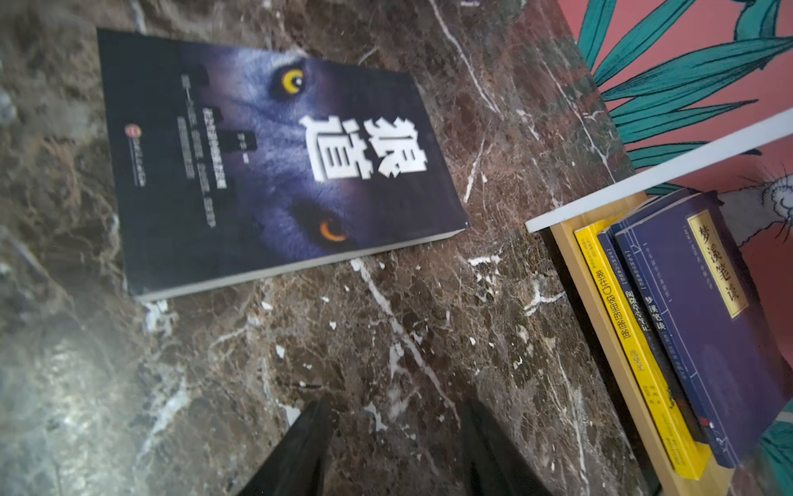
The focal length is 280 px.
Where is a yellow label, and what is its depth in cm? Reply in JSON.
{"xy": [703, 230], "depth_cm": 26.1}
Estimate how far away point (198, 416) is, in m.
0.141
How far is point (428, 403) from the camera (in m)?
0.196
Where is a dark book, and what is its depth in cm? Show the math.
Location: (279, 166)
Endpoints: (113, 166), (430, 125)
Apparent size = sqrt((430 - 113)^2 + (166 - 125)^2) = 320 px
Physical size: about 20.8 cm
Distance from the camera = focal length * physical size / apparent size = 280 * 20.8 / 320 = 18.2 cm
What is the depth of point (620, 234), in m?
0.233
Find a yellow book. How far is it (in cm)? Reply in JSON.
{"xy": [689, 455], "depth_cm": 22.7}
